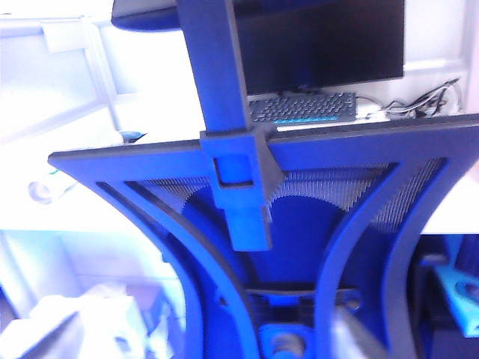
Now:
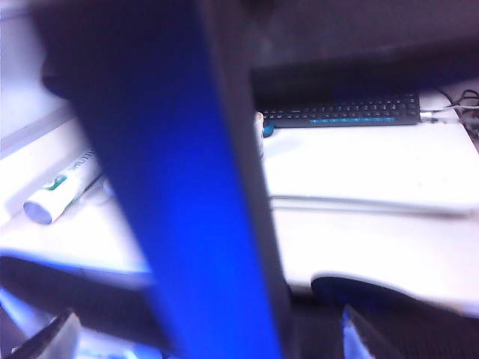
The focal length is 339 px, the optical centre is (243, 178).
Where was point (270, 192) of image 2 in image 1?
hidden
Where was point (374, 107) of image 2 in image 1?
[322, 110]
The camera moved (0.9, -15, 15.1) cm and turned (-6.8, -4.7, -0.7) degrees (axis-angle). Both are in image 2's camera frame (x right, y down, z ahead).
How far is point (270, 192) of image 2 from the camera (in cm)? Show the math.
In image 1: hidden, so can't triangulate
Estimated depth ~ 65.6 cm
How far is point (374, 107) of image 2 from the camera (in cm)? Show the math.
In image 1: (322, 110)
Lens distortion: small
Without the rotation = (322, 110) rotated by (6.8, 4.7, 0.7) degrees = (356, 66)
Parallax in y = 66 - 107 = -41 px
Pixels from centre = 66 - 178 = -112 px
Depth = (focal length * move down - pixels from centre * move ahead) / parallax = (339 * (-15) - (-112) * 15.1) / (-41) = (-5085 - (-1691.2)) / (-41) = -3393.8 / (-41) = 82.8 cm
